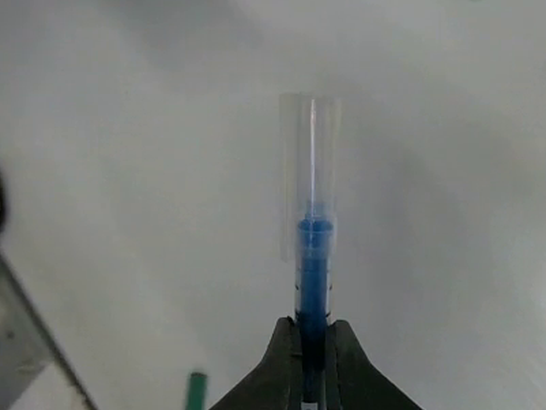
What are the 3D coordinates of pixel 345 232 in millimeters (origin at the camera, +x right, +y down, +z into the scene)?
(43, 16, 316)

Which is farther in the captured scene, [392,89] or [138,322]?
[138,322]

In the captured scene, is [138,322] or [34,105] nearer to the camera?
[138,322]

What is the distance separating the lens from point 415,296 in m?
0.293

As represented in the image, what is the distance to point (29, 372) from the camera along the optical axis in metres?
0.417

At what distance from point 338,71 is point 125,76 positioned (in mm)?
162

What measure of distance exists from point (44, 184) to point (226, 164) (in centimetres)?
16.4

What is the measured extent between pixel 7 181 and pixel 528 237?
1.284 feet

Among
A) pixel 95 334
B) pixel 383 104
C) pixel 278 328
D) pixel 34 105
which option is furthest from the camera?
pixel 34 105

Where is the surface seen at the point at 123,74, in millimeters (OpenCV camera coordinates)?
(-105, -92, 402)

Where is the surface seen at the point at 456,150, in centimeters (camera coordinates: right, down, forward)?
(10.1, -3.0, 28.9)

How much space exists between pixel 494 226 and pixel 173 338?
0.728 feet

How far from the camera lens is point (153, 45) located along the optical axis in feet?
1.285

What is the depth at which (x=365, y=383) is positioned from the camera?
3.70 inches

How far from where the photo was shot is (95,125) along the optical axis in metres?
0.411

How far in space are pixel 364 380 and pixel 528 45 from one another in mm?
245

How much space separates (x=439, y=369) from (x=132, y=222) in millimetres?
231

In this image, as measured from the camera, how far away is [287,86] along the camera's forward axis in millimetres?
340

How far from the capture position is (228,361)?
34.6cm

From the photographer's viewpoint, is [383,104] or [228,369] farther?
[228,369]

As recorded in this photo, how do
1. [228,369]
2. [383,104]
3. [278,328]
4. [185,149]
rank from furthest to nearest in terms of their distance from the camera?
[185,149]
[228,369]
[383,104]
[278,328]

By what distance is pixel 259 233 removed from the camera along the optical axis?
1.122 feet

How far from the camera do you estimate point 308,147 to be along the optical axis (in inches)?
12.84
